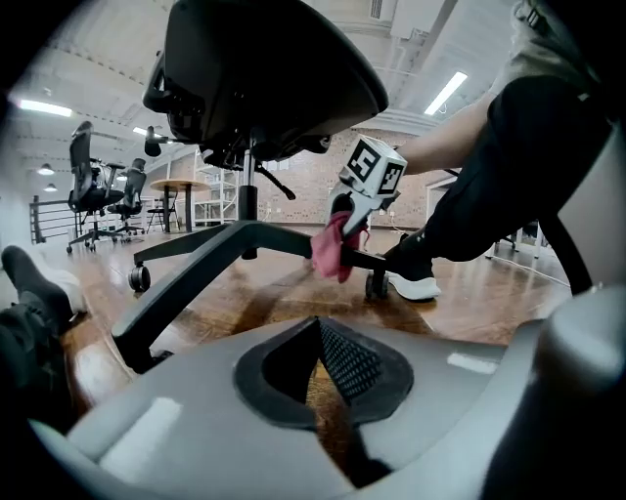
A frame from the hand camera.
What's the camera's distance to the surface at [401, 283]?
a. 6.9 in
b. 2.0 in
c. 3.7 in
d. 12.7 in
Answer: d
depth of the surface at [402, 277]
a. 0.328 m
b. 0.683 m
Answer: a
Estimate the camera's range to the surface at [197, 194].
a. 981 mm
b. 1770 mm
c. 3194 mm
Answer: c
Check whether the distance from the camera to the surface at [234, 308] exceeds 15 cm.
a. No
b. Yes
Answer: b
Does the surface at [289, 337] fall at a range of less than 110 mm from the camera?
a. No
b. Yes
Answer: b
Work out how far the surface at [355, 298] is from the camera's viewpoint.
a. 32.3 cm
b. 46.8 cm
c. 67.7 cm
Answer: a
